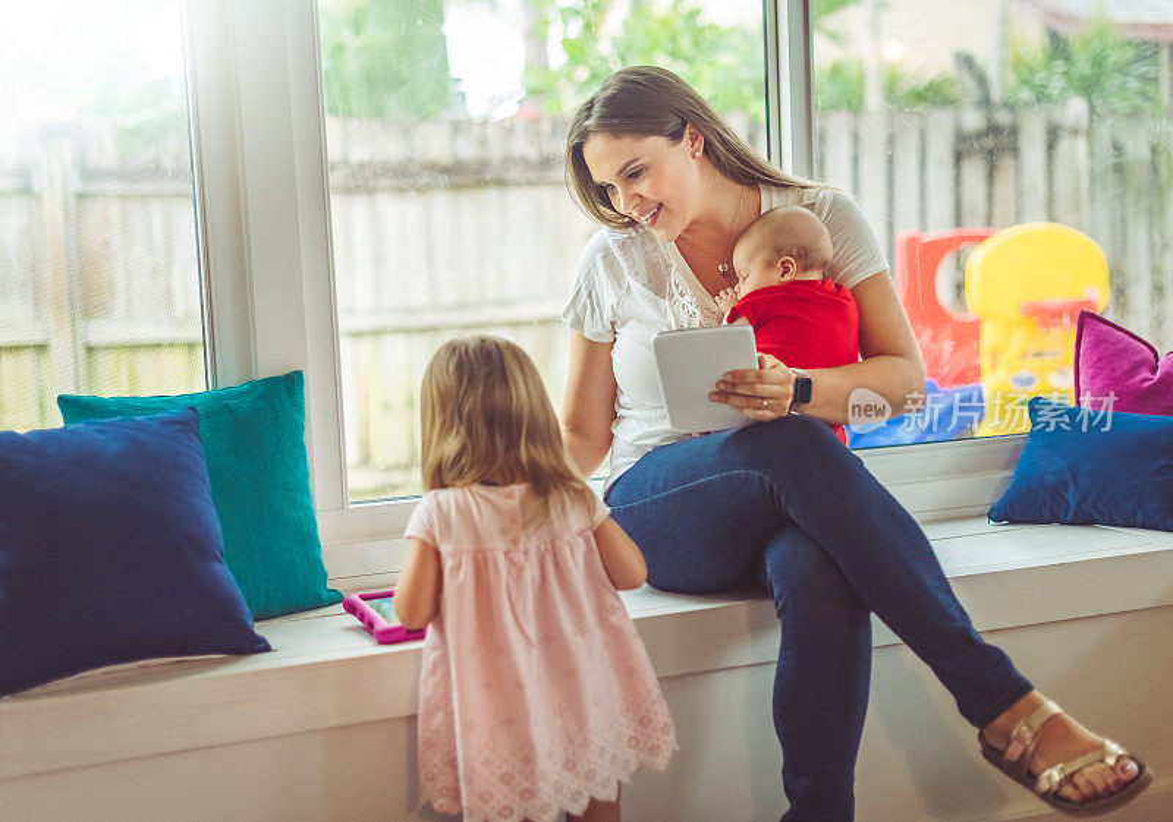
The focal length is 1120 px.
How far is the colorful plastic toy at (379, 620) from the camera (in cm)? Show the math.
Endpoints: (342, 602), (424, 637)
Actual size ~ 13.0 cm
Apparent size = sqrt((424 - 342)**2 + (637 - 602)**2) = 89 px
Depth = focal length * actual size / apparent size = 1120 * 13.0 / 89 = 163.6 cm
